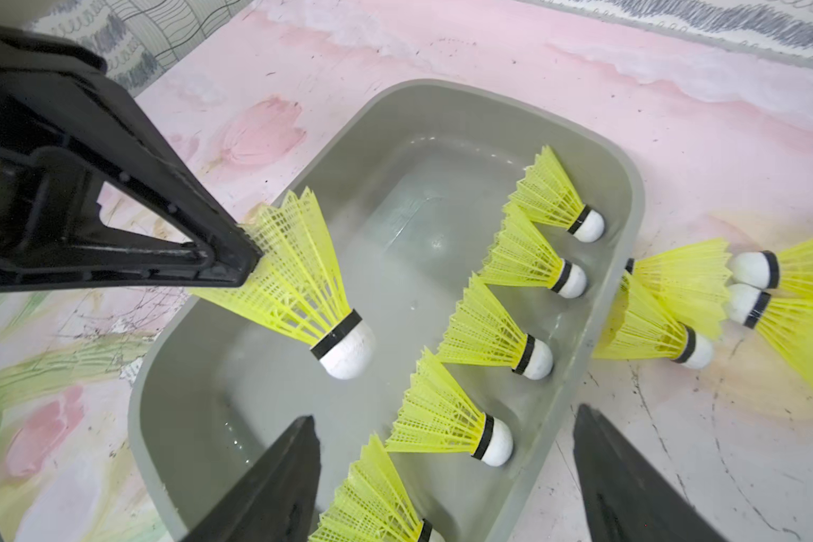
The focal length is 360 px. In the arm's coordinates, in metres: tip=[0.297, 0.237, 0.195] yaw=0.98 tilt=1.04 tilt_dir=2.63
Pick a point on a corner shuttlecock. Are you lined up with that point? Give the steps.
Corner shuttlecock: pixel (486, 339)
Where the gripper would land, going straight down: (476, 460)
Offset right in the picture ≈ 0.010 m
Offset up in the picture ≈ 0.064 m
Picture right, in the arm's axes = (cos(yaw), sin(yaw)) = (cos(0.98), sin(0.98)) = (0.557, 0.830)
Picture up, in the arm's axes = (-sin(yaw), cos(yaw)) = (-0.830, 0.557)
Move = offset right × picture right + offset up × picture up = 0.010 × (0.557, 0.830) + 0.064 × (-0.830, 0.557) = (-0.048, 0.044) m
Goal = tip + move = (0.297, 0.237) + (-0.048, 0.044) = (0.249, 0.281) m
Length of the move = √((-0.048)² + 0.044²) = 0.065 m
Lined up (within 0.02 m)? 0.065 ≥ 0.02, so no
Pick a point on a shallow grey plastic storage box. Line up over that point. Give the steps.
Shallow grey plastic storage box: pixel (414, 176)
Where the gripper would land, going straight down: (476, 460)
Offset right in the picture ≈ -0.054 m
Offset up in the picture ≈ 0.233 m
Picture right, in the arm's axes = (cos(yaw), sin(yaw)) = (cos(0.98), sin(0.98)) = (0.557, 0.830)
Picture up, in the arm's axes = (-sin(yaw), cos(yaw)) = (-0.830, 0.557)
Move = offset right × picture right + offset up × picture up = -0.054 × (0.557, 0.830) + 0.233 × (-0.830, 0.557) = (-0.223, 0.085) m
Goal = tip + move = (0.297, 0.237) + (-0.223, 0.085) = (0.074, 0.322) m
Length of the move = √((-0.223)² + 0.085²) = 0.239 m
Lined up to begin with (within 0.02 m)? 0.239 ≥ 0.02, so no
